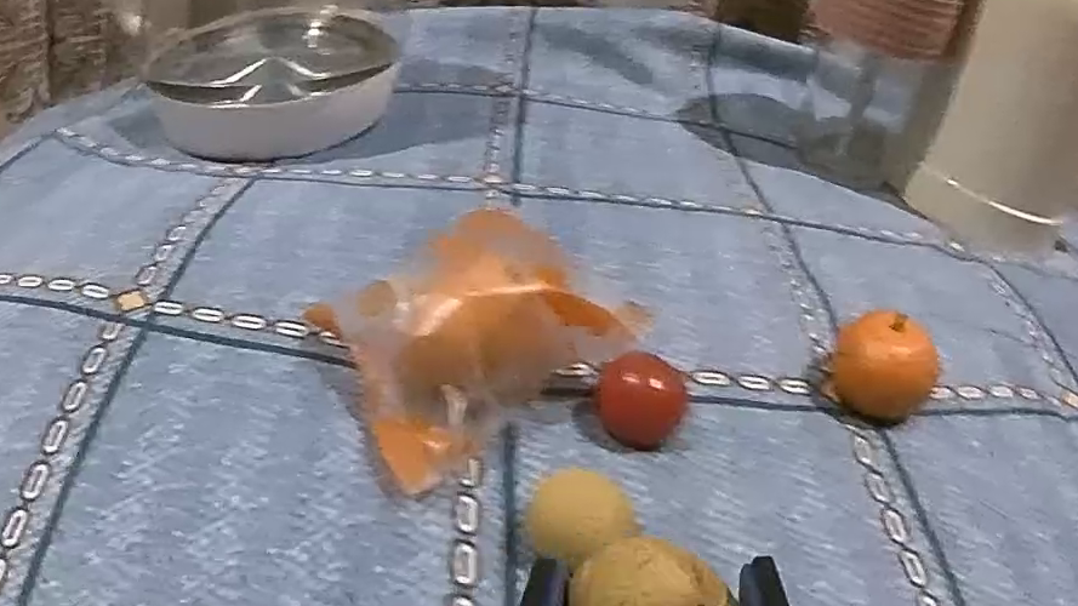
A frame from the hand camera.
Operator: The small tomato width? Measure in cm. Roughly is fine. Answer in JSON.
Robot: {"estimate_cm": 3}
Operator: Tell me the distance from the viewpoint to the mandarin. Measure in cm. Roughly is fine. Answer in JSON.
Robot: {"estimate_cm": 25}
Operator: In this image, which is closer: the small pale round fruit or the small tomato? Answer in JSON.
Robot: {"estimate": "small pale round fruit"}
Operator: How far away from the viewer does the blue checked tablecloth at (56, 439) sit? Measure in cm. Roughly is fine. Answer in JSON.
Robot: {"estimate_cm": 17}
